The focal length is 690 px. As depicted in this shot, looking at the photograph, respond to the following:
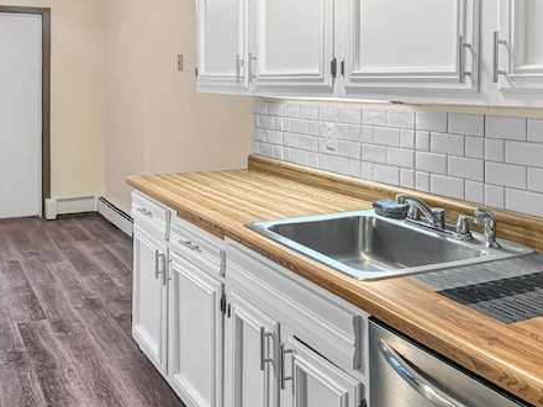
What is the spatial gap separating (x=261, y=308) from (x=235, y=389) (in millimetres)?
357

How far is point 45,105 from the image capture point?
6.40 metres

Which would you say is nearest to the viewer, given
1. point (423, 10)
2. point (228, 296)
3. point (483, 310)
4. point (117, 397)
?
point (483, 310)

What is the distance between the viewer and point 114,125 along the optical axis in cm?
635

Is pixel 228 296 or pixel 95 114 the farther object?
pixel 95 114

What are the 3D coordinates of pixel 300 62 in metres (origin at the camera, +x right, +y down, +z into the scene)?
(0.10, -0.48, 2.38)

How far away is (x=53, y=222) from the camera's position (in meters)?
6.37

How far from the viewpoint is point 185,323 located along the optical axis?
2.57 m

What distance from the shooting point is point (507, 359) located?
113 centimetres

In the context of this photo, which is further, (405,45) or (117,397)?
(117,397)

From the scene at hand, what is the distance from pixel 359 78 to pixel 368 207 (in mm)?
546

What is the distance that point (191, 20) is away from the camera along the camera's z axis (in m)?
4.43

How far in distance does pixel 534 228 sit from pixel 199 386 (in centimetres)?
131

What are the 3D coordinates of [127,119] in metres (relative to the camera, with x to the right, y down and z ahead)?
(-1.24, -0.73, 5.95)

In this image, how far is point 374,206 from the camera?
2.29 m

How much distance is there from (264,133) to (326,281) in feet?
6.05

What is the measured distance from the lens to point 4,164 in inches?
249

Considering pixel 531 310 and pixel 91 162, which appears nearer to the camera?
pixel 531 310

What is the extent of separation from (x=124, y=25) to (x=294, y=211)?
415cm

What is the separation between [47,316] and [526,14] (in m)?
3.14

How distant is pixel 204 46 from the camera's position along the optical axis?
10.3ft

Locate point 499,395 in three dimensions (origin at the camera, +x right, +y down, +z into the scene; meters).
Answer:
(0.38, 0.32, 1.13)

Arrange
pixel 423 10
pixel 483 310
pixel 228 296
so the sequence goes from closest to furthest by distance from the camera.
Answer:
pixel 483 310 → pixel 423 10 → pixel 228 296
